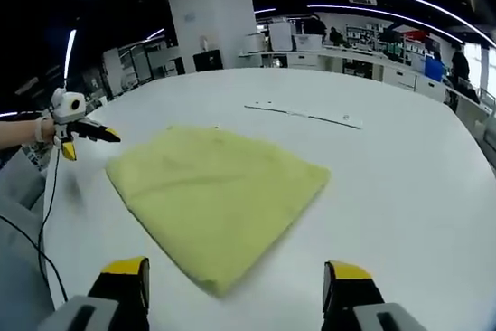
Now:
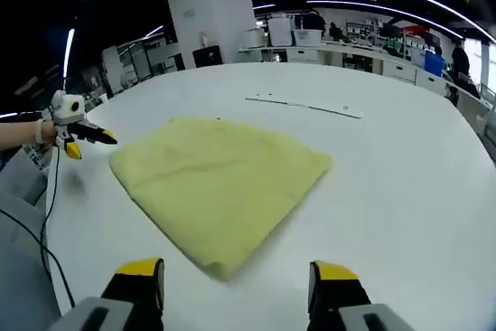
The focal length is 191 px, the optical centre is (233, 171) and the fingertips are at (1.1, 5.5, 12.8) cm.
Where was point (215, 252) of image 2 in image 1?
[210, 269]
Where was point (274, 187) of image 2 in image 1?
[271, 203]
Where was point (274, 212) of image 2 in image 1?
[271, 228]
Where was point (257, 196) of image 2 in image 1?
[253, 212]
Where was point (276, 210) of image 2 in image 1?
[274, 226]
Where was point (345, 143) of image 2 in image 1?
[344, 155]
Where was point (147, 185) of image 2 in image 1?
[145, 196]
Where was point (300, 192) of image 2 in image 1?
[297, 208]
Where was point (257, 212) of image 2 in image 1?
[254, 229]
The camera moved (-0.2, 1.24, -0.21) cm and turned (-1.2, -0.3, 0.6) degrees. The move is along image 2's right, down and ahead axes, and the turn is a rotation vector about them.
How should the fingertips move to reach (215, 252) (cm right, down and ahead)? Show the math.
Same point in image 1: (210, 269)
Lens distortion: too large to triangulate
Depth ≈ 16.2 cm
Right of the camera ≈ -1.7 cm
Down from the camera ≈ 7.4 cm
Offset = (right, down, depth) - fingertips = (-1.7, 7.4, 16.2) - (1.1, 5.5, 12.8) = (-2.8, 1.9, 3.4) cm
Would the fingertips close on that exact spot? no
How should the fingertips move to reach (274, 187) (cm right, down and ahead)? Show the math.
Same point in image 1: (271, 203)
Lens distortion: small
Without the rotation = (271, 203) rotated by (1.2, 0.3, -0.6) degrees = (272, 199)
Disparity in y = 199 - 187 = 12 px
Pixels from centre = 199 - 171 = 28 px
Depth = (focal length · move down - pixels from centre · move ahead) / disparity = (191 · 1.24 - 28 · (-0.21)) / 12 = (236.84 - (-5.88)) / 12 = 242.72 / 12 = 20.2 cm
Right of the camera = (x - centre x) · depth / focal length = (274 - 233) · 20.2 / 191 = 4.3 cm
Down from the camera = (y - centre y) · depth / focal length = (187 - 171) · 20.2 / 191 = 1.7 cm
Offset = (right, down, depth) - fingertips = (4.3, 1.7, 20.2) - (1.1, 5.5, 12.8) = (3.2, -3.8, 7.4) cm
Would the fingertips close on that exact spot? no
